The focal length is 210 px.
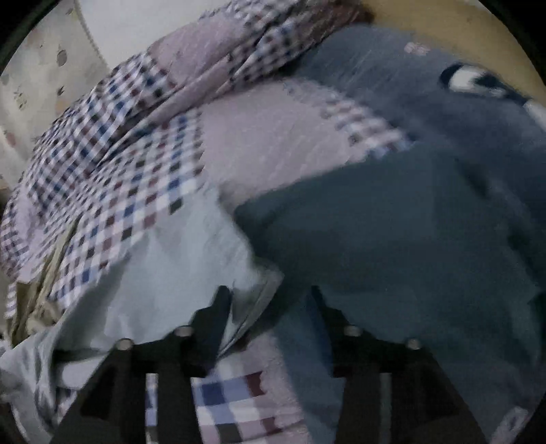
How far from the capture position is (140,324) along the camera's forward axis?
0.19 meters

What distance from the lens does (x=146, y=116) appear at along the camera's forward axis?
0.42 m

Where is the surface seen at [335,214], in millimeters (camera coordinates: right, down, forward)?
(54, -18, 165)

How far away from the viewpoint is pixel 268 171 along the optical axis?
0.917 ft

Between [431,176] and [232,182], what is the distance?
0.805 feet

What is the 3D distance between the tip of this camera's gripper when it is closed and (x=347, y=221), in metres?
0.08

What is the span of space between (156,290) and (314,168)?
246 millimetres

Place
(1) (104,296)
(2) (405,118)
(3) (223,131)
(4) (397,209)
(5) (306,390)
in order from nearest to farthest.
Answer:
(5) (306,390), (4) (397,209), (1) (104,296), (2) (405,118), (3) (223,131)

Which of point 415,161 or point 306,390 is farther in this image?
point 415,161

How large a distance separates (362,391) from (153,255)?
9.94 inches

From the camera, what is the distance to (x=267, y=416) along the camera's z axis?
0.13m

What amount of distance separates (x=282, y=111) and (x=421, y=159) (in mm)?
310

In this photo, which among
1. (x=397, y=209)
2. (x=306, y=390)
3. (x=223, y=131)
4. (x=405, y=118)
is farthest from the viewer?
(x=223, y=131)

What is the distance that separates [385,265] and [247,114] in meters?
0.41

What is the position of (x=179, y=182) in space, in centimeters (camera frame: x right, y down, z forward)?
(-14.3, -8.7, 30.8)

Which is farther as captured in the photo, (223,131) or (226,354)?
(223,131)

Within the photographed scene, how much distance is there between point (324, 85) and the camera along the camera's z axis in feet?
1.47

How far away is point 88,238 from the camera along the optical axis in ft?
0.96

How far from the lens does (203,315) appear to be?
8.4cm

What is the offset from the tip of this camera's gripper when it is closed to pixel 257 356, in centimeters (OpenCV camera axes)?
(-1.2, 6.9, 3.7)

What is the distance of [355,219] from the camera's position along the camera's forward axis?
160mm

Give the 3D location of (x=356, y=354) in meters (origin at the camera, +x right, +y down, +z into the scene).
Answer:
(0.030, 0.041, 0.061)

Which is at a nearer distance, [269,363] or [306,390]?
[306,390]

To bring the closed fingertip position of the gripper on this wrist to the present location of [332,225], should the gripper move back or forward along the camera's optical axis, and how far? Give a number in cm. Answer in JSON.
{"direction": "forward", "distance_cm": 3.4}

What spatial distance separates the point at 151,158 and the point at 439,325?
0.53 m

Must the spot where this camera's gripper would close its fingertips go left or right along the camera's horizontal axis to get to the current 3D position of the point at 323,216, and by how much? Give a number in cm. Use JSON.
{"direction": "right", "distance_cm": 4.3}

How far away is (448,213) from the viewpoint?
0.444ft
